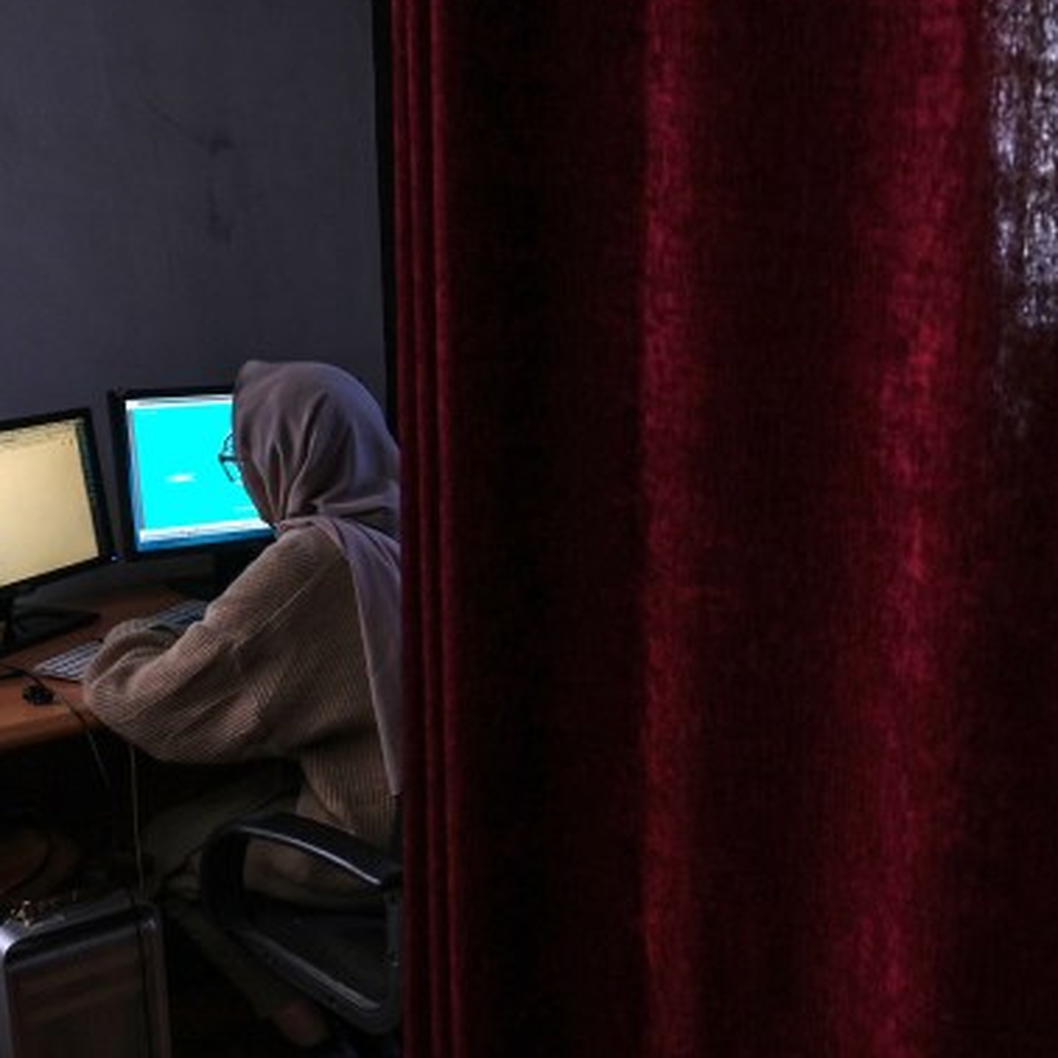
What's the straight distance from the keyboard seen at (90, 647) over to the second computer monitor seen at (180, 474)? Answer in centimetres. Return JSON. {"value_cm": 41}
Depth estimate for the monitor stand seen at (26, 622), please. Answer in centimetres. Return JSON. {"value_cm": 314}
